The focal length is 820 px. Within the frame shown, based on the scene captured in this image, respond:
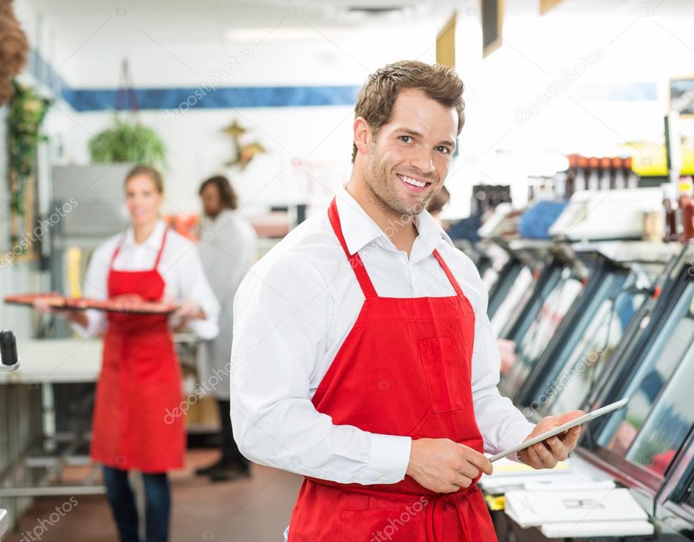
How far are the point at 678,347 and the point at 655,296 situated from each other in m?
0.23

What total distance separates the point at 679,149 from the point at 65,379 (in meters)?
3.39

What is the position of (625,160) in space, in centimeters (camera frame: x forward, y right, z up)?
(415, 140, 56)

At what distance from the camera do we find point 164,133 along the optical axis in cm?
885

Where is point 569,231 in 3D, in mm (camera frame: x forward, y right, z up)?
(3286, 888, 160)

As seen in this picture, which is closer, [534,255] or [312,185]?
[534,255]

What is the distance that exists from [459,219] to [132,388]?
10.1 feet

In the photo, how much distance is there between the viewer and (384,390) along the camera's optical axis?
5.39 feet

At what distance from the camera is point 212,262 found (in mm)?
5894

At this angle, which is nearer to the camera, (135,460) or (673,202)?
(673,202)

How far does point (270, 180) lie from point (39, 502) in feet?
15.6

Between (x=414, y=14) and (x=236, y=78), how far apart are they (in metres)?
3.58

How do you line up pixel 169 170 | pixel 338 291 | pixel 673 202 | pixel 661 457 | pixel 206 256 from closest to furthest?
pixel 338 291 → pixel 661 457 → pixel 673 202 → pixel 206 256 → pixel 169 170

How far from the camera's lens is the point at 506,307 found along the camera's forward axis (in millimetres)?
4941

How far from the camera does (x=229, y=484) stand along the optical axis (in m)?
5.56

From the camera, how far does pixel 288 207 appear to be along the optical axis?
7.96 metres

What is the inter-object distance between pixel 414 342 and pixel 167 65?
7987 mm

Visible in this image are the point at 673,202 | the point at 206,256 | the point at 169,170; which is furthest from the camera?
the point at 169,170

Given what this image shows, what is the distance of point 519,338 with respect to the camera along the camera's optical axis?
14.1 feet

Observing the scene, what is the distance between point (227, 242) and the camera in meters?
5.82

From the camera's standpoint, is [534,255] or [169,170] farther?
[169,170]

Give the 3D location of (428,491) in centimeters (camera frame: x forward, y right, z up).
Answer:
(166, 17, -45)

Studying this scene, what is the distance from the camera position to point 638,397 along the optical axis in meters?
2.62
